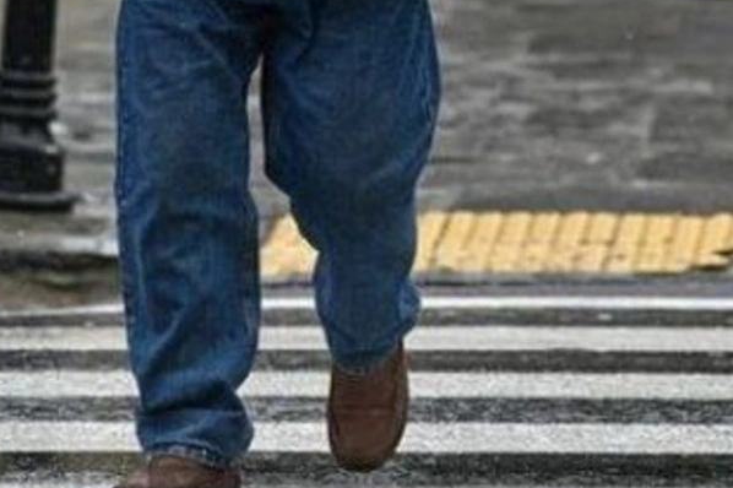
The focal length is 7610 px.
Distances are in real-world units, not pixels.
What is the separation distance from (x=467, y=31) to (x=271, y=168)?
1623cm

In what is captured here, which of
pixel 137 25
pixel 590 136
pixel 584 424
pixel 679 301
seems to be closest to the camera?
pixel 137 25

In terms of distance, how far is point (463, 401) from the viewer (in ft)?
56.1

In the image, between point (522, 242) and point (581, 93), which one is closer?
point (522, 242)

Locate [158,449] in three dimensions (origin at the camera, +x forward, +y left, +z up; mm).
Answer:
(13924, 380, -376)

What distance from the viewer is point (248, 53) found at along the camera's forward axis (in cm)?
1394

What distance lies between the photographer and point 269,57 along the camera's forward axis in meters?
14.0

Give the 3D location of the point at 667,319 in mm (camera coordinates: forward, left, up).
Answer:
(20229, -800, -200)

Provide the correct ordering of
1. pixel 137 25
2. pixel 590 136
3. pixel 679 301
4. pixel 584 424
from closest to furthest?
1. pixel 137 25
2. pixel 584 424
3. pixel 679 301
4. pixel 590 136

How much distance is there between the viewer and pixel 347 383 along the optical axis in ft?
47.3

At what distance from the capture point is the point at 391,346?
47.1 feet

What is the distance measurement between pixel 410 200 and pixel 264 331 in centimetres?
579

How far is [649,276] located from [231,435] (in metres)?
8.14

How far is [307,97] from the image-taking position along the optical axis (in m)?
13.8

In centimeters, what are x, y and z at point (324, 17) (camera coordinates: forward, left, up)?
(1378, 8, 41)

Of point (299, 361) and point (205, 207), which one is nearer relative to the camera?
point (205, 207)

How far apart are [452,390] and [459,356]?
1284 mm

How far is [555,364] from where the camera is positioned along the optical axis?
1846 centimetres

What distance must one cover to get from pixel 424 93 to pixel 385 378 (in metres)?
0.65

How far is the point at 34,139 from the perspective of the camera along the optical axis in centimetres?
2443

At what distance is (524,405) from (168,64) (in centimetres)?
341

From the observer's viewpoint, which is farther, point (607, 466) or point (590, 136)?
point (590, 136)

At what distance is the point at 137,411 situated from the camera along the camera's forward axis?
47.2 ft
